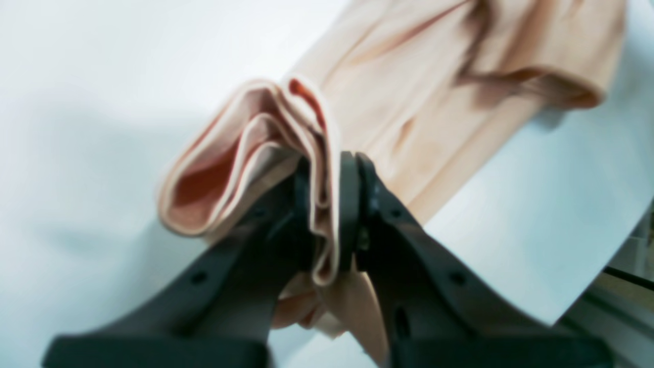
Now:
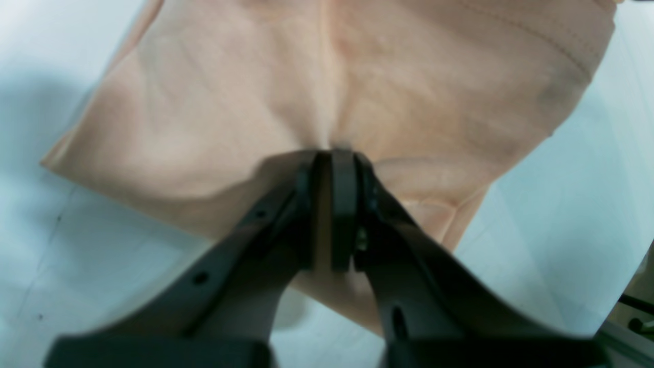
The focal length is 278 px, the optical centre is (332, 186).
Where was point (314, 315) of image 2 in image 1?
hidden
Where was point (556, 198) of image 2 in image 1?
[531, 186]
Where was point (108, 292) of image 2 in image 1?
hidden
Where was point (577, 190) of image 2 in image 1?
[550, 180]
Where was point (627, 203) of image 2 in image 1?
[602, 190]
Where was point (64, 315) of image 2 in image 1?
hidden
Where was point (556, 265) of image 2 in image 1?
[537, 235]
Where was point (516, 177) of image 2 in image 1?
[495, 172]
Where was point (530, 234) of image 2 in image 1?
[511, 212]
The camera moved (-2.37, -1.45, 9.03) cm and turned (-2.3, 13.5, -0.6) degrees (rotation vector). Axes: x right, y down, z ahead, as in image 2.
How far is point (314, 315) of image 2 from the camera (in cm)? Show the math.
Same point in image 1: hidden, so can't triangulate
Depth by eye ~ 12.0 cm
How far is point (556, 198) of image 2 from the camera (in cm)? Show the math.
Same point in image 1: (531, 186)
Lens distortion: small
With the camera's turn undone = (531, 186) rotated by (2.3, -13.5, 0.6) degrees = (445, 177)
Disparity in x = 445 - 556 = -111 px
Pixels from centre = 445 - 332 = 113 px
Depth = (focal length * move right - pixels from centre * move ahead) / disparity = (278 * (-2.37) - 113 * 9.03) / (-111) = (-658.86 - 1020.39) / (-111) = -1679.25 / (-111) = 15.1 cm
